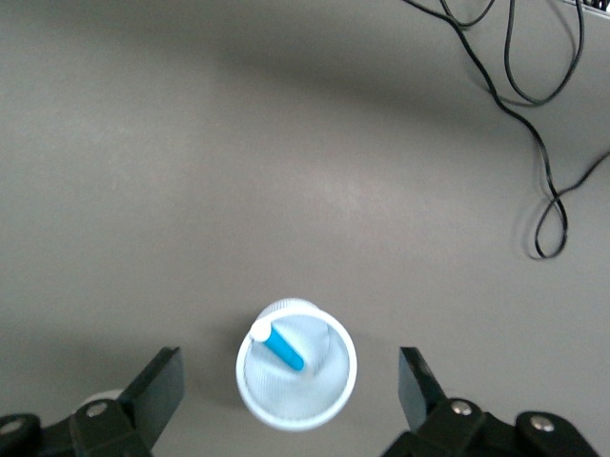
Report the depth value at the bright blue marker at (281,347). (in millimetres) 287 mm, roughly.
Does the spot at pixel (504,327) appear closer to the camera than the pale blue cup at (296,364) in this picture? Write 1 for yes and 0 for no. 0
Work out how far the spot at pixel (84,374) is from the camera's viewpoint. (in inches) Maybe 13.6 in.
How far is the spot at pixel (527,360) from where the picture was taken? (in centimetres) About 39.8 cm from the camera.
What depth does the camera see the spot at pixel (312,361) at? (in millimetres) 357 mm from the camera.
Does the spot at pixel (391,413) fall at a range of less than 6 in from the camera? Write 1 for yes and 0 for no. 0
